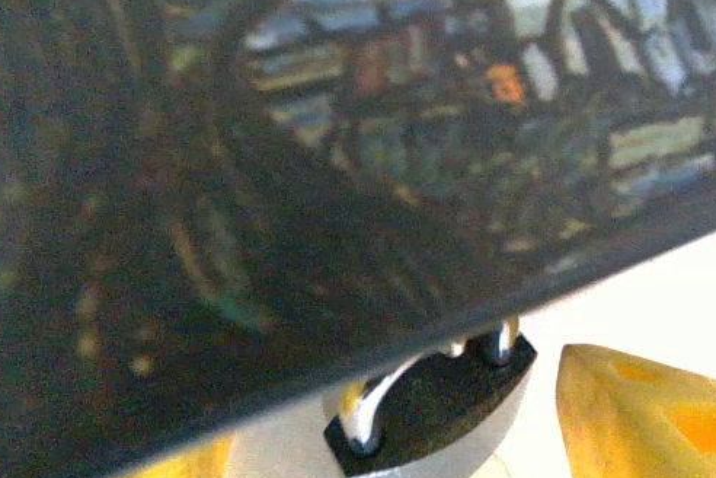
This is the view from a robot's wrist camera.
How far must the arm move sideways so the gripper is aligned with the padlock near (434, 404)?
Right 0.007 metres.

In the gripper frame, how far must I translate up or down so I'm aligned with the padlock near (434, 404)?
Down 0.008 metres.

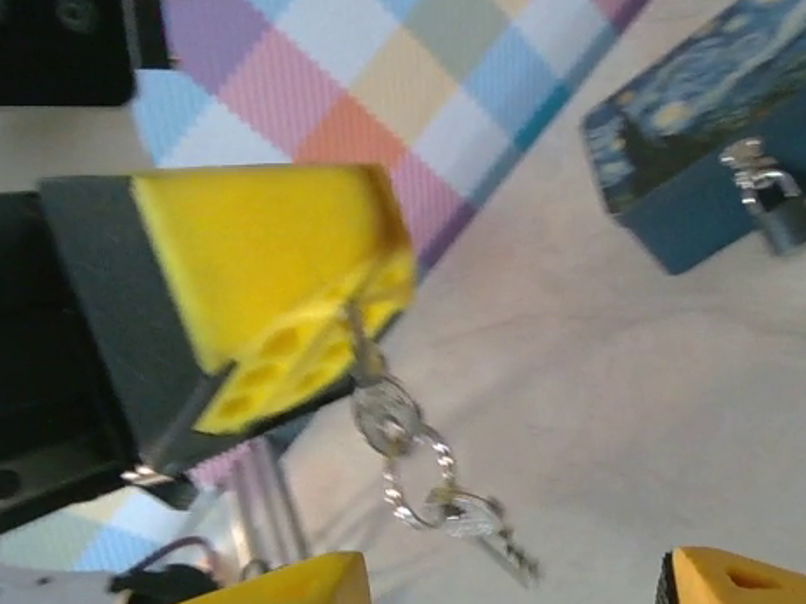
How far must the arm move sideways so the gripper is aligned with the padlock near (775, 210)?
Right 0.157 metres.

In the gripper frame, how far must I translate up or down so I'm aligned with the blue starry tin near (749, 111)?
Up 0.012 metres.

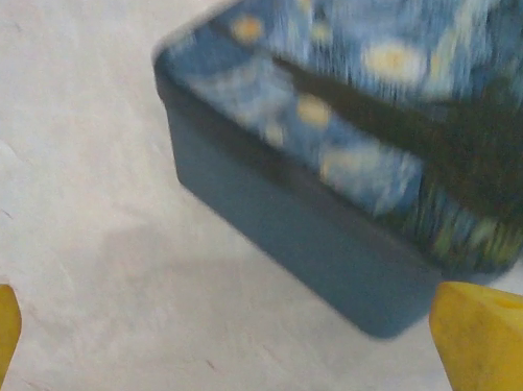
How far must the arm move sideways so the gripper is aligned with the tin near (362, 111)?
Right 0.045 metres.

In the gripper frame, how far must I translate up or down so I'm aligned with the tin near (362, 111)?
Up 0.026 metres.

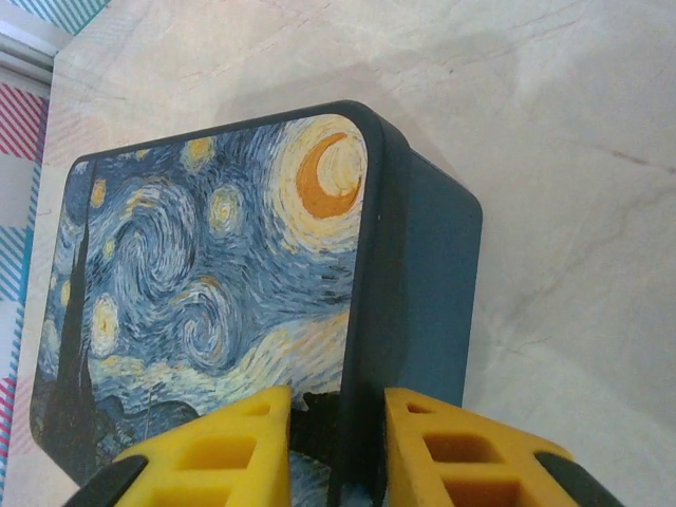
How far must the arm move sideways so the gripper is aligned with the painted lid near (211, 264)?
Left 0.036 metres.

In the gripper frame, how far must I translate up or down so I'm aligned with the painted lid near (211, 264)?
Up 0.018 metres.

